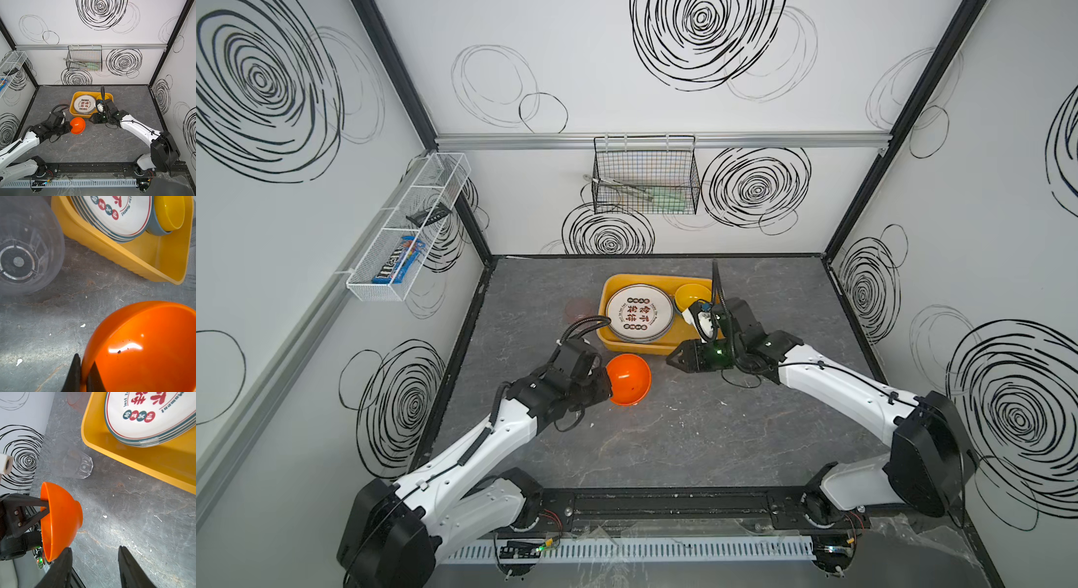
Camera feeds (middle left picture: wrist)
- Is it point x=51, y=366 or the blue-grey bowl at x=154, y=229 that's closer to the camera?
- Point x=51, y=366
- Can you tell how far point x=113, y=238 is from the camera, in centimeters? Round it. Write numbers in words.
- Twenty-one centimetres
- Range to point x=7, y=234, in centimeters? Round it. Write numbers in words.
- Fourteen centimetres
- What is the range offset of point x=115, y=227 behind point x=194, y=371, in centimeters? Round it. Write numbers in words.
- Nine centimetres
